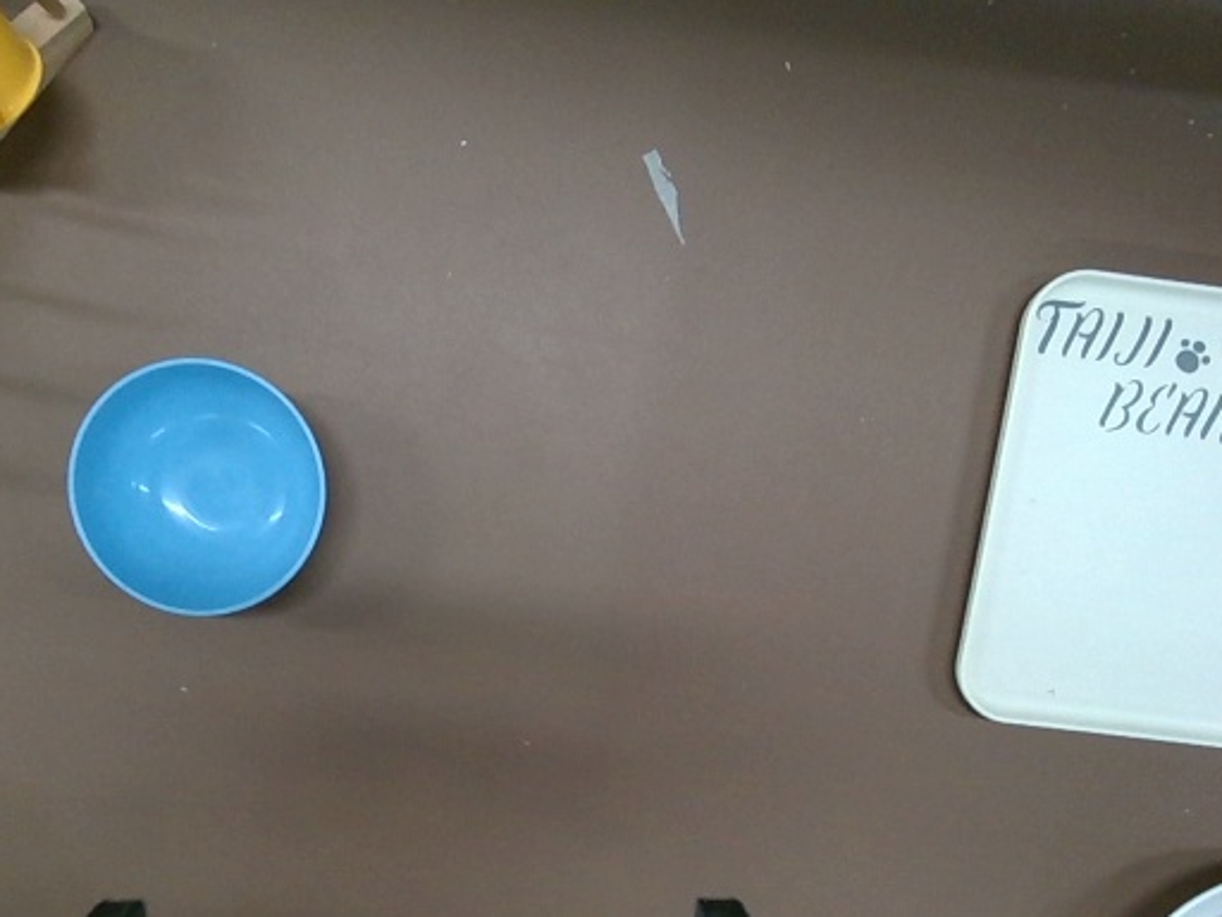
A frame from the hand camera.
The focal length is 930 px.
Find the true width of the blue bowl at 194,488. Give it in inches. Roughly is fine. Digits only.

5

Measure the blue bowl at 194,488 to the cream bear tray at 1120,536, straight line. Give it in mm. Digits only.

544

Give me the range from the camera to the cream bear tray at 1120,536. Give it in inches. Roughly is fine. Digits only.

21

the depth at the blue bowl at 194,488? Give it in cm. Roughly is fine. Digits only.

53

